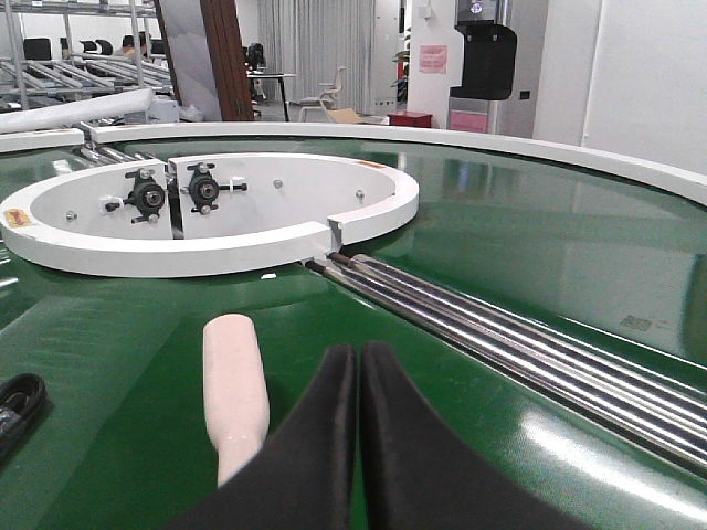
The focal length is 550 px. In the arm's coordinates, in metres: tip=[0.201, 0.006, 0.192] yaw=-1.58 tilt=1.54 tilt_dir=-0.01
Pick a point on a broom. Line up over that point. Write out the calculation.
Broom: pixel (235, 387)
Spot straight below the gripper: below the picture
Offset right in the picture ≈ -0.068 m
Offset up in the picture ≈ 0.175 m
Picture right, in the arm's axes = (cos(yaw), sin(yaw)) = (cos(-1.58), sin(-1.58)) = (-0.009, -1.000)
Picture up, in the arm's axes = (-sin(yaw), cos(yaw)) = (1.000, -0.009)
Move = offset right * picture right + offset up * picture up = -0.068 * (-0.009, -1.000) + 0.175 * (1.000, -0.009) = (0.176, 0.066) m
Target = tip + move = (0.201, 0.006) + (0.176, 0.066) = (0.377, 0.072) m
Distance to move = sqrt(0.176^2 + 0.066^2) = 0.188 m
Lined up to begin with (within 0.02 m)? 0.188 >= 0.02, so no
